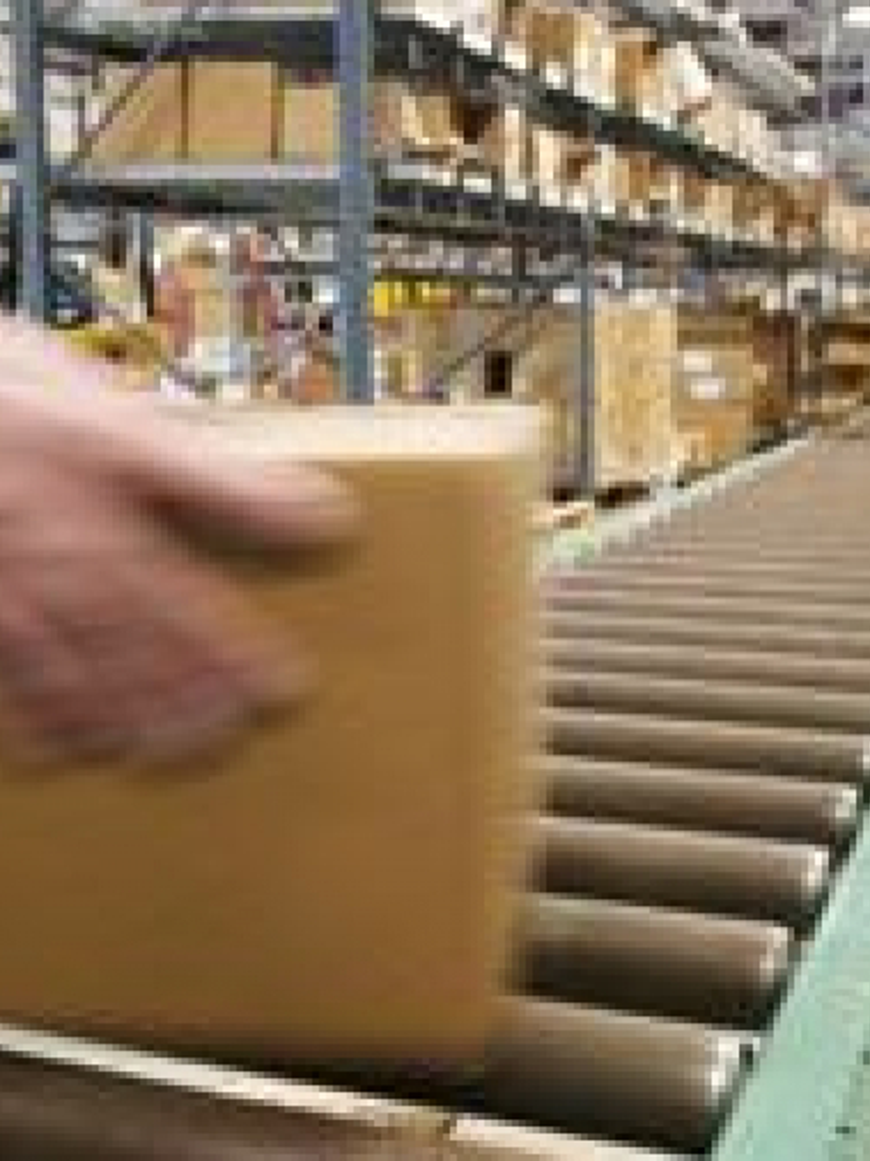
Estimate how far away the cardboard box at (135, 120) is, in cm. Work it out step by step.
Edge pixels: (187, 64), (103, 163)
Physical span ≈ 38.4 cm
Span in the image = √((187 - 103)² + (163 - 64)²) = 130 px
Focal length ≈ 2010 px
Distance from the camera = focal length × physical span / span in the image = 2010 × 38.4 / 130 = 593.7 cm
